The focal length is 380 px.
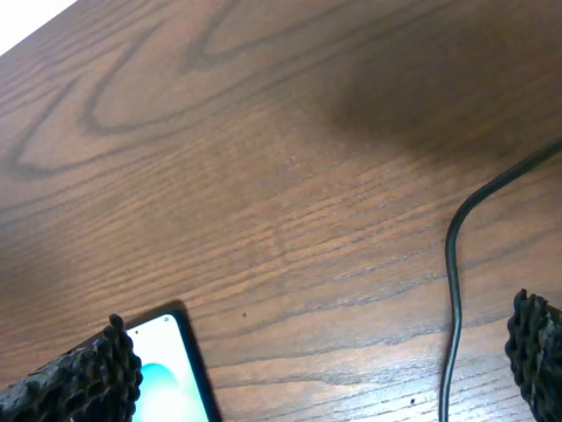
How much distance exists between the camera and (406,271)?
0.702 ft

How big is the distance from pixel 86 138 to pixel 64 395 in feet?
0.92

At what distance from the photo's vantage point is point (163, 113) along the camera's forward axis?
11.29 inches

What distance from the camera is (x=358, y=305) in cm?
22.3

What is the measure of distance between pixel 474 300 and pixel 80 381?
18.9cm

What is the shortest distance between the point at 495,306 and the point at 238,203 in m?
0.17

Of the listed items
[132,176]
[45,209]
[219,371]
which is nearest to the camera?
[219,371]

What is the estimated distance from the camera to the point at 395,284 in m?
0.22

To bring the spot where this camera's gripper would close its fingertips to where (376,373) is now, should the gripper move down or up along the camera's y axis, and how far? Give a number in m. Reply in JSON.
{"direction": "down", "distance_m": 0.060}

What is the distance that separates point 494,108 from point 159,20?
24.6 cm

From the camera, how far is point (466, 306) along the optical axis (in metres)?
0.20

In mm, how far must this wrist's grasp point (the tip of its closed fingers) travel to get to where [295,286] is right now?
145

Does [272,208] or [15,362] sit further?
[15,362]

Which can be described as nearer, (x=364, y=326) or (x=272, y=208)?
(x=364, y=326)

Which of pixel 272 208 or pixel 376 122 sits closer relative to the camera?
pixel 376 122

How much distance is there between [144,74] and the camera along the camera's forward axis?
29.6 cm

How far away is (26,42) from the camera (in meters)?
0.35

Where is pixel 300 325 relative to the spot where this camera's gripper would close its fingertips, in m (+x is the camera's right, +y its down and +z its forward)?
(0.005, 0.037, 0.142)

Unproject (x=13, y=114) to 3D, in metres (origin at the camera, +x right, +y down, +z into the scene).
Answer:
(-0.233, -0.085, 0.348)

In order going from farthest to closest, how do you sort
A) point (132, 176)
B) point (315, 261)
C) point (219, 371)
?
point (132, 176)
point (219, 371)
point (315, 261)

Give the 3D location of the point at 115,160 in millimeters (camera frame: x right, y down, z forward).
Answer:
(-127, -39, 302)

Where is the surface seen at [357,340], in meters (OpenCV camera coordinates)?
(0.046, 0.077, 0.222)

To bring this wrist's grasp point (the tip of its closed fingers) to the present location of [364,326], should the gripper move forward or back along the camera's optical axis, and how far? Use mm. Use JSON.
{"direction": "forward", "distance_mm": 127}

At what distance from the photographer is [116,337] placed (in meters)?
0.09

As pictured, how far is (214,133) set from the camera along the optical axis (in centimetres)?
26.9

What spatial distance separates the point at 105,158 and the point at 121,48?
0.09m
